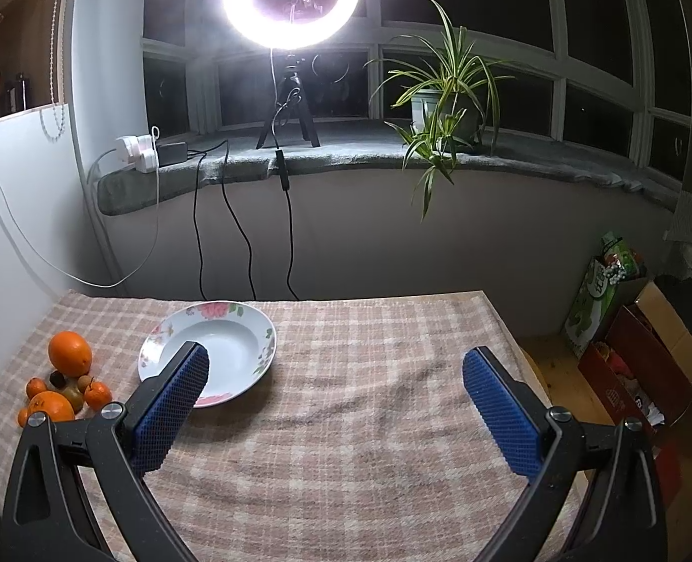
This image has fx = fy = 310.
Give me the range from the camera to the potted plant at (x=447, y=104).

16.0 in.

The spot at pixel (x=207, y=230) vs the plate at (x=252, y=319), which is nearer the lens?

The plate at (x=252, y=319).

What's the range from the camera to the spot at pixel (x=173, y=61)?

31.4 in.

Looking at this photo, what's the depth of the power strip at (x=139, y=149)?

17.5 in.

I wonder if the table at (x=487, y=311) is further away from the camera than the spot at pixel (x=558, y=143).

Nope.

camera to the spot at pixel (x=82, y=270) distance pls

20.1 in.

Checking: how far is the spot at pixel (x=386, y=154) from my camera right now?

18.8 in.

